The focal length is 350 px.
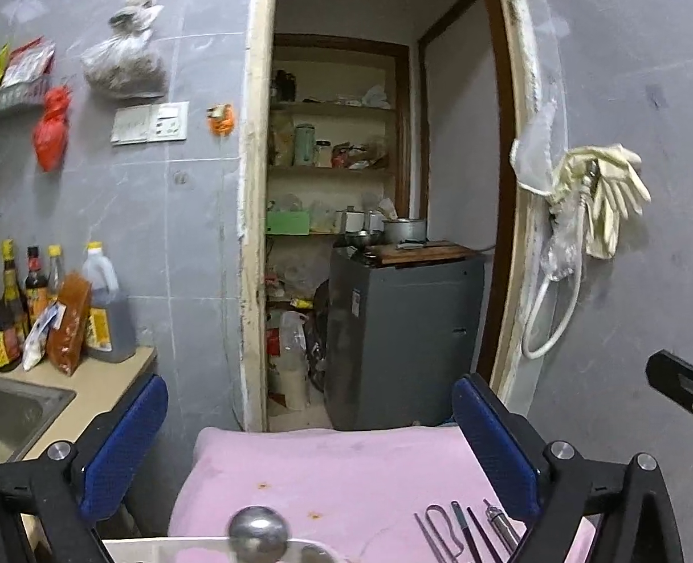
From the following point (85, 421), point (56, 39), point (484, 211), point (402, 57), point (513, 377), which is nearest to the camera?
point (85, 421)

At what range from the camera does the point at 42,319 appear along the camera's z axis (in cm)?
52.2

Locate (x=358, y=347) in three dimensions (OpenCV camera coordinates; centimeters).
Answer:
(4.5, 24.3, 127.3)

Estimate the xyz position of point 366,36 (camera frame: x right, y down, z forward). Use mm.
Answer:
(160, -1476, 1743)

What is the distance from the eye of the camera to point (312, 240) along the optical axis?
2068mm

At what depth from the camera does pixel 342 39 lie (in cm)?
172.8

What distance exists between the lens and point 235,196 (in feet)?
2.254

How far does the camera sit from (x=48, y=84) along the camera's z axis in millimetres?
497

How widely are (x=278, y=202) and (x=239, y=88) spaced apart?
53.26 inches

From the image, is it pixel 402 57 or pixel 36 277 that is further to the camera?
pixel 402 57

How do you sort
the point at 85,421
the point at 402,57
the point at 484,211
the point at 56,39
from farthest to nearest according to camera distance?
the point at 402,57 > the point at 484,211 > the point at 56,39 > the point at 85,421

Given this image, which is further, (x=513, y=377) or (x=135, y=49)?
(x=513, y=377)

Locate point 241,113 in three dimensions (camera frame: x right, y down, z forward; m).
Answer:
(-0.213, -0.353, 0.649)

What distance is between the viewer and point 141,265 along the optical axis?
2.190ft

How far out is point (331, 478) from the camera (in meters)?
0.393

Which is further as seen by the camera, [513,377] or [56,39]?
[513,377]

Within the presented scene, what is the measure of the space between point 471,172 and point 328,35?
1216 mm

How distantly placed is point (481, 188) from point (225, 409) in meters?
1.207

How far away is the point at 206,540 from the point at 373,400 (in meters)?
1.137

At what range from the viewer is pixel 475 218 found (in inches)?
54.16

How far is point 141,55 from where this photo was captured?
1.611ft

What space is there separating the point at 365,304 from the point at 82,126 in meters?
0.995

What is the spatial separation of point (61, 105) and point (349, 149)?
1.674 m
